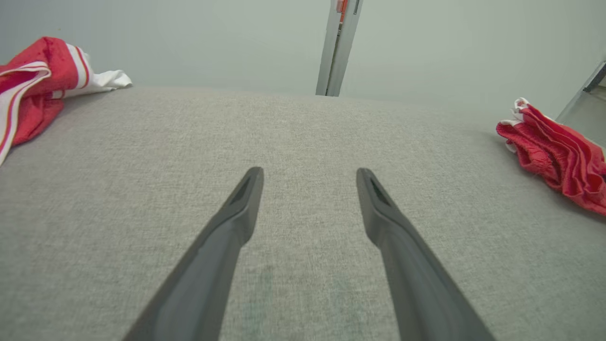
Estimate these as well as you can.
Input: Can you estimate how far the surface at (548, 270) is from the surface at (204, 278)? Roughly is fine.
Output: 26 centimetres.
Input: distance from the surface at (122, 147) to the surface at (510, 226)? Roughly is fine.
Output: 36 centimetres.
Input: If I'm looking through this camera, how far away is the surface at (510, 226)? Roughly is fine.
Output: 20 centimetres.
